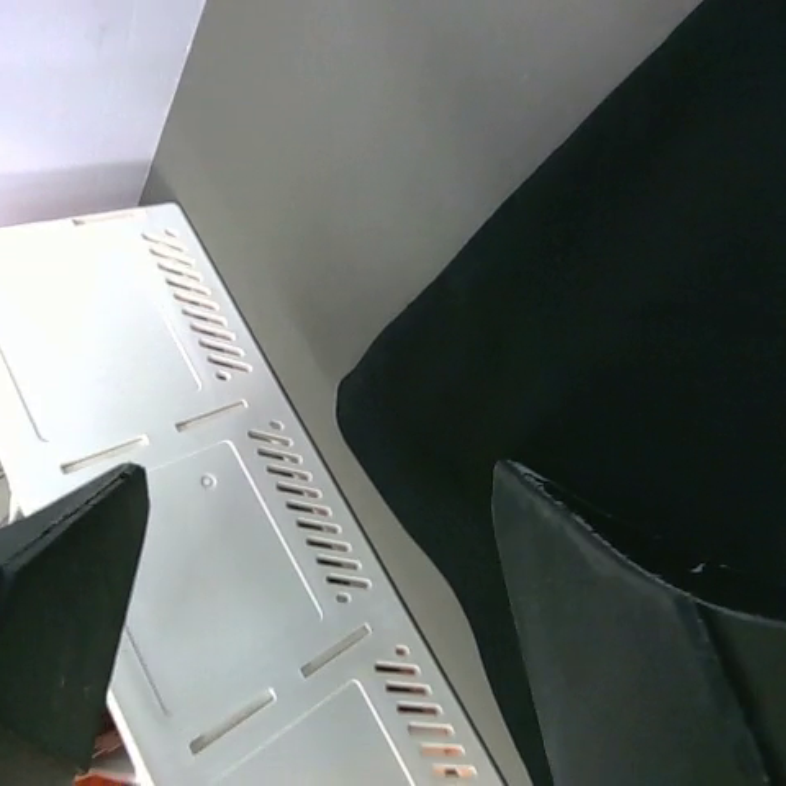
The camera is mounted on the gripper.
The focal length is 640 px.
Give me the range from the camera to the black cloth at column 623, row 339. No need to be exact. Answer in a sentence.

I'd say 12 centimeters.

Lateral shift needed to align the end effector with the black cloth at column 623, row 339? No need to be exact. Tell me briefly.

Close to 6 centimeters to the right.

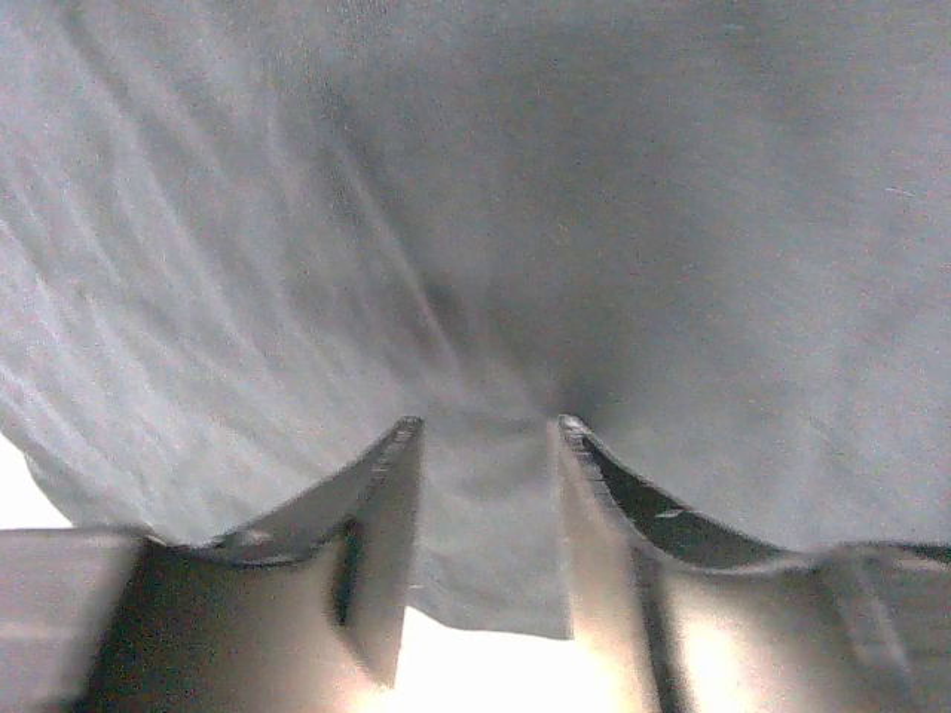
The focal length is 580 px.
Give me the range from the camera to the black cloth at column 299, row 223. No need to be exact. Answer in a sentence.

I'd say 14 centimeters.

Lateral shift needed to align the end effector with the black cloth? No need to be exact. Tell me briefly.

Close to 5 centimeters to the left.

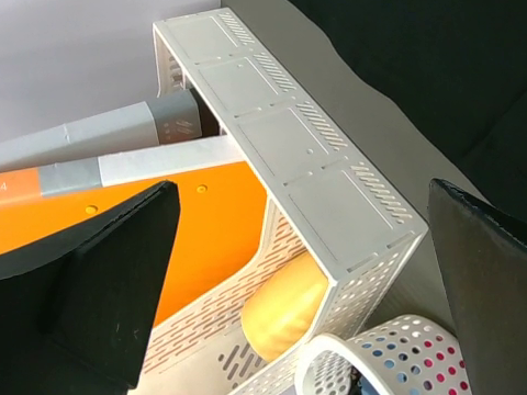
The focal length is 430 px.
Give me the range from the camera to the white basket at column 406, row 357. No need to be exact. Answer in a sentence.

I'd say 31 centimeters.

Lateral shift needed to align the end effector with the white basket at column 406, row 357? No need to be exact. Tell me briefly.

Close to 8 centimeters to the right.

